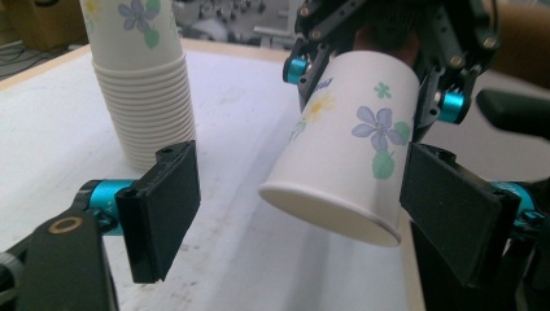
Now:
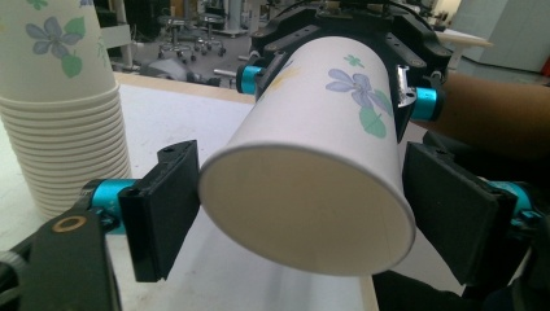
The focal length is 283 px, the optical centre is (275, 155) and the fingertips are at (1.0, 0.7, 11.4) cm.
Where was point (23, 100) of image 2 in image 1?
[115, 69]
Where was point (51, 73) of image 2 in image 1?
[136, 45]
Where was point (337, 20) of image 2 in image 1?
out of view
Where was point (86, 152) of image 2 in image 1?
[162, 113]
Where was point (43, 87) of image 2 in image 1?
[130, 58]
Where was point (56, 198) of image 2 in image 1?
[141, 151]
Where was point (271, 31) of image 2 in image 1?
[317, 6]
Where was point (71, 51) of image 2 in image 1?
[151, 25]
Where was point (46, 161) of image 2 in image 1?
[132, 120]
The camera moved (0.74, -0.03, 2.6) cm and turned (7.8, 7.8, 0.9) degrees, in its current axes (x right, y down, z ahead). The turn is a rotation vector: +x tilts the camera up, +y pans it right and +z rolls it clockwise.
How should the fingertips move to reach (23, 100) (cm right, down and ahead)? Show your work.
In image 1: (115, 69)
Lens distortion: small
With the camera's turn undone = (115, 69) rotated by (-7.8, -7.8, -0.9) degrees = (65, 107)
Shift in x = 65 - 23 = 42 px
Pixels from centre = 65 - 275 = -210 px
Depth = (focal length * move right - pixels from centre * move ahead) / shift = (283 * 0.74 - (-210) * 2.6) / 42 = (209.42 - (-546)) / 42 = 755.42 / 42 = 18.0 cm
Right of the camera: about -16.2 cm
Down from the camera: about -3.5 cm
From the fingertips = (right, down, depth) - fingertips = (-16.2, -3.5, 18.0) - (1.0, 0.7, 11.4) = (-17.2, -4.2, 6.6) cm
Between the fingers? no
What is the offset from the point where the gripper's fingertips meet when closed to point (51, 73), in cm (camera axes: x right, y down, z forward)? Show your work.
In image 1: (136, 45)
Lens distortion: small
With the camera's turn undone = (136, 45) rotated by (-7.8, -7.8, -0.9) degrees = (90, 83)
Shift in x = 90 - 51 = 39 px
Pixels from centre = 90 - 275 = -185 px
Depth = (focal length * move right - pixels from centre * move ahead) / shift = (283 * 0.74 - (-185) * 2.6) / 39 = (209.42 - (-481)) / 39 = 690.42 / 39 = 17.7 cm
Right of the camera: about -14.2 cm
Down from the camera: about -5.2 cm
From the fingertips = (right, down, depth) - fingertips = (-14.2, -5.2, 17.7) - (1.0, 0.7, 11.4) = (-15.2, -5.9, 6.3) cm
Between the fingers? no
